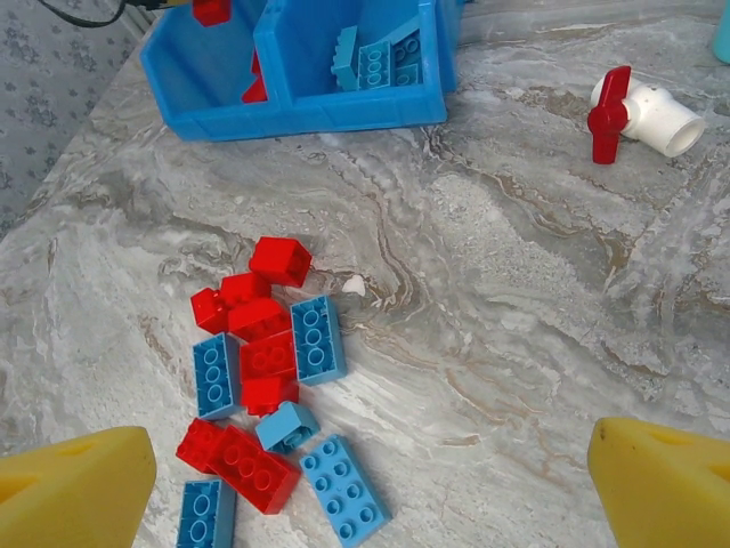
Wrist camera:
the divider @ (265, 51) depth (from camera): 15.6 inches
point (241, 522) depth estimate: 12.5 inches
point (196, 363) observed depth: 14.4 inches
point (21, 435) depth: 16.7 inches
